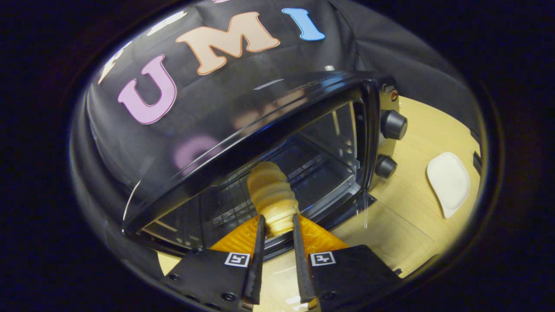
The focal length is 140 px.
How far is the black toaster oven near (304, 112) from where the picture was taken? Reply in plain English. 7.6 centimetres, roughly.
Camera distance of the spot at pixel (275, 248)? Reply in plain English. Roughly 15.7 centimetres.
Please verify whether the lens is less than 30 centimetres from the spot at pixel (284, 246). Yep.
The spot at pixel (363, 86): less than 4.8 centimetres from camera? Nope.
